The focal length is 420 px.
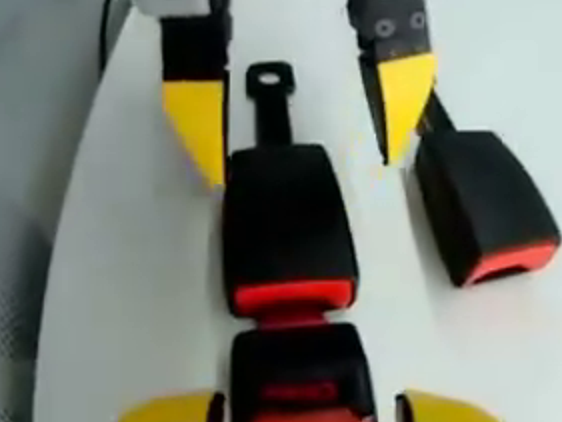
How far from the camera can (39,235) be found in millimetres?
209

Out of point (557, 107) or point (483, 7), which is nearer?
point (557, 107)

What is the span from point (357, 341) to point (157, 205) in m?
0.116

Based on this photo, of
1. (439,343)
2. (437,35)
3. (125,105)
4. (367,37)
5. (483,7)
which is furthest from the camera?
(483,7)

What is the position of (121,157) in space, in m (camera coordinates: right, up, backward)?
(-0.087, 0.029, -0.218)

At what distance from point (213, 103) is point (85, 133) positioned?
0.128 metres

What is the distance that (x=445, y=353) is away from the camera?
0.162m

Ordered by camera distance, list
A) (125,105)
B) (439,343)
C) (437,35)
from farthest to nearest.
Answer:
1. (437,35)
2. (125,105)
3. (439,343)

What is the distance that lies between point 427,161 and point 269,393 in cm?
12.6

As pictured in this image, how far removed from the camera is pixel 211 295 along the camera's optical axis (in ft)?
0.583

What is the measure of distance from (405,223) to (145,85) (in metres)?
0.176

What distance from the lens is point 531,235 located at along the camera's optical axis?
0.156 meters

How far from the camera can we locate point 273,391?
0.425 ft

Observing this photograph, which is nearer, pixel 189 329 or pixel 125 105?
pixel 189 329

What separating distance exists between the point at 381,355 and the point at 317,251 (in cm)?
5.3

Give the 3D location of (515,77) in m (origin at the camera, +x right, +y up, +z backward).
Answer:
(0.165, 0.095, -0.256)

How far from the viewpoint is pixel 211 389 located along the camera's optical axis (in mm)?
156

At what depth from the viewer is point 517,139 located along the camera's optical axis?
0.225 meters

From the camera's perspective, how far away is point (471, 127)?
0.751 feet

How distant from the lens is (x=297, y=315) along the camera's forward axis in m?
0.156

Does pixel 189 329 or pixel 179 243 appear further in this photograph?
pixel 179 243

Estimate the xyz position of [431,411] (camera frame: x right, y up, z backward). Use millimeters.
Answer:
(37, -50, -93)

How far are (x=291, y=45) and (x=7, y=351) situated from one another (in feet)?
0.814
